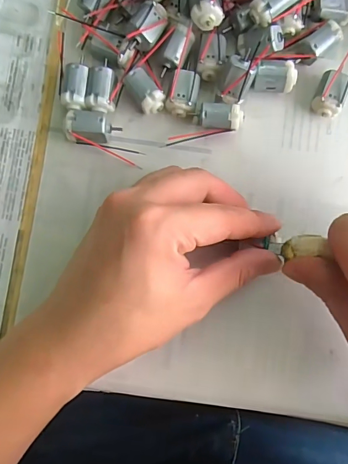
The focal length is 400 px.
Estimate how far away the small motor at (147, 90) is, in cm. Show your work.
Edges: (130, 71), (159, 111)
Actual size ~ 3.1 cm
Size in the image = sqrt((159 - 130)**2 + (111 - 71)**2) = 49 px
Depth = focal length * actual size / size in the image = 400 * 3.1 / 49 = 25.3 cm
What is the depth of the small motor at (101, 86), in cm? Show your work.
Edges: (105, 60), (104, 112)
Actual size ~ 3.4 cm
Size in the image = sqrt((105 - 104)**2 + (112 - 60)**2) = 52 px
Depth = focal length * actual size / size in the image = 400 * 3.4 / 52 = 26.2 cm
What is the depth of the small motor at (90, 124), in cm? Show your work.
Edges: (64, 125), (122, 129)
Actual size ~ 3.7 cm
Size in the image = sqrt((122 - 64)**2 + (129 - 125)**2) = 58 px
Depth = focal length * actual size / size in the image = 400 * 3.7 / 58 = 25.5 cm
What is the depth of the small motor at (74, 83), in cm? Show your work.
Edges: (76, 62), (71, 109)
Actual size ~ 3.0 cm
Size in the image = sqrt((76 - 71)**2 + (109 - 62)**2) = 47 px
Depth = focal length * actual size / size in the image = 400 * 3.0 / 47 = 25.5 cm
